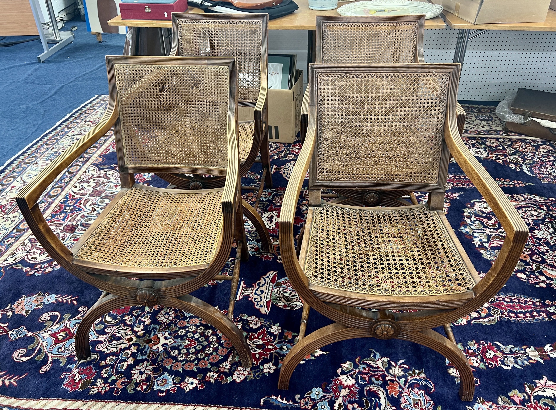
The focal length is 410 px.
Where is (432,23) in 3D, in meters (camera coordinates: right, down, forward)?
(0.90, -1.05, 2.38)

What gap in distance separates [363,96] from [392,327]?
2.49ft

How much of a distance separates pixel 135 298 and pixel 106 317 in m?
0.39

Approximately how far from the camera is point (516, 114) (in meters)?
2.93

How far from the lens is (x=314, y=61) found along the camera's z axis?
2.56 m

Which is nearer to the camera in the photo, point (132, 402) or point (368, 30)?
point (132, 402)

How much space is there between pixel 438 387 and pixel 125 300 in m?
1.07

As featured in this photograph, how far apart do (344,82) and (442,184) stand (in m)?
0.49

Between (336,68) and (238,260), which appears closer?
(336,68)

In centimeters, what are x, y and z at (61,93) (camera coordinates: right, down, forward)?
(-196, -101, 370)

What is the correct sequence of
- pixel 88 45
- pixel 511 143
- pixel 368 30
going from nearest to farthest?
1. pixel 368 30
2. pixel 511 143
3. pixel 88 45

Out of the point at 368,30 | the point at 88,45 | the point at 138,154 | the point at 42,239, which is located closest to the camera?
the point at 42,239

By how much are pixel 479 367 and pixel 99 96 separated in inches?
139

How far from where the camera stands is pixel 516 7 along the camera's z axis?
2273 millimetres

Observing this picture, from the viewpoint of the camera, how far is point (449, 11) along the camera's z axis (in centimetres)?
258

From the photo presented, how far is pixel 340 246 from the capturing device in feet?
4.32

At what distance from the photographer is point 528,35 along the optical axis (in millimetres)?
3014

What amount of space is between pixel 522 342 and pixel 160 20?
99.8 inches

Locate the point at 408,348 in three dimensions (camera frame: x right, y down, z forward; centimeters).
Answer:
(47, 52, 148)

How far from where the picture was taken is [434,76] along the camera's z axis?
53.0 inches

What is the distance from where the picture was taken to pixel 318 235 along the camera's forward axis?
136 centimetres

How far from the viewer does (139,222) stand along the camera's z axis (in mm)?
1459
